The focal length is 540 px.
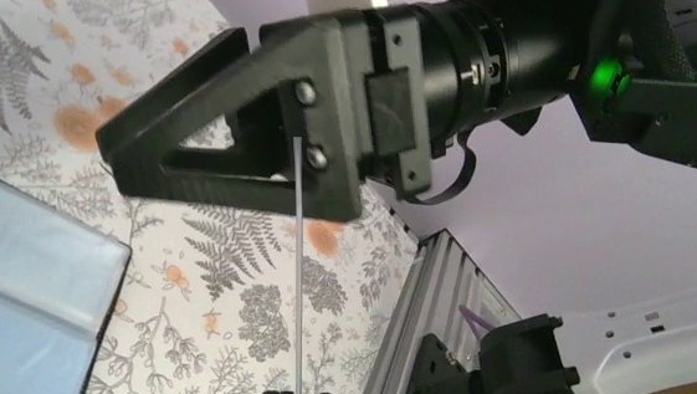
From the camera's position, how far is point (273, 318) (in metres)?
0.434

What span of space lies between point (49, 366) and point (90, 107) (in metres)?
0.215

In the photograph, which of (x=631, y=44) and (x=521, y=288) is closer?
(x=631, y=44)

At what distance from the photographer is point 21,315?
27.0cm

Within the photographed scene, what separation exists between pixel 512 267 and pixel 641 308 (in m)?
0.360

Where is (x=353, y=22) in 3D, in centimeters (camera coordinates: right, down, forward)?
(0.1, -5.3, 16.8)

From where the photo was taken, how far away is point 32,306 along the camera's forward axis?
0.280 m

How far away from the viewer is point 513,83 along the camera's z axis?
0.229m

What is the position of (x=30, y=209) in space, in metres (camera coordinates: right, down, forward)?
(-0.194, 0.007, 0.309)

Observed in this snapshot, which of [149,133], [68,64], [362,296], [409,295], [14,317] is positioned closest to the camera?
[149,133]

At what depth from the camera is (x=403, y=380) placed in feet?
1.669

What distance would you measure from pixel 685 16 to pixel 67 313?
0.334 metres

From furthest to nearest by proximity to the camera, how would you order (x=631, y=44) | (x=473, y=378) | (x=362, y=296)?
(x=362, y=296)
(x=473, y=378)
(x=631, y=44)

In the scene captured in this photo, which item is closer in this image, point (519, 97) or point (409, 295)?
point (519, 97)

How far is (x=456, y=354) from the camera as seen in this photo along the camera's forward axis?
601 millimetres

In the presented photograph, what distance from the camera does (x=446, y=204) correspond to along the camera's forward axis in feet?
2.463

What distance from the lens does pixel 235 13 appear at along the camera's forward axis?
677mm

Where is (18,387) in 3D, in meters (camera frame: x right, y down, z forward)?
(-0.169, 0.097, 0.253)

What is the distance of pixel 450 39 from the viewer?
214 mm

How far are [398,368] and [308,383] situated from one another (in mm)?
123

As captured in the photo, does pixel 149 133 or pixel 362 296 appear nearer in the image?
pixel 149 133

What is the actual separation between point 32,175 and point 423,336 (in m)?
0.412

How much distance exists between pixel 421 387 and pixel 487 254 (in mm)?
305
